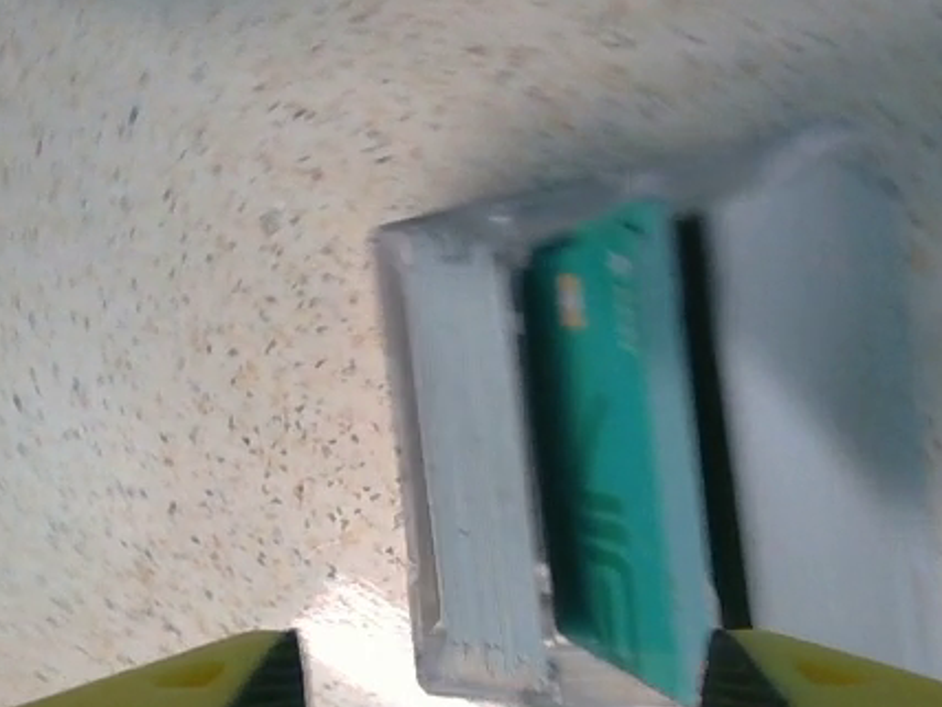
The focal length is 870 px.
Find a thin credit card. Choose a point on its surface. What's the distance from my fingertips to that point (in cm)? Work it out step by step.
Where the fingertips would meet: at (504, 672), depth ≈ 9.3 cm
Thin credit card: at (604, 305), depth ≈ 16.7 cm
Forward = object depth − fingertip depth = 16.7 − 9.3 = 7.4 cm
Right of the fingertips ≈ 2.0 cm
Down from the fingertips ≈ -4.4 cm
Distance = √(forward² + right² + down²) = √(7.4² + 2.0² + (-4.4)²) = 8.8 cm
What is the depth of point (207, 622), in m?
0.264
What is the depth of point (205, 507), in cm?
26.4
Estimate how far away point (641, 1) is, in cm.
21.5
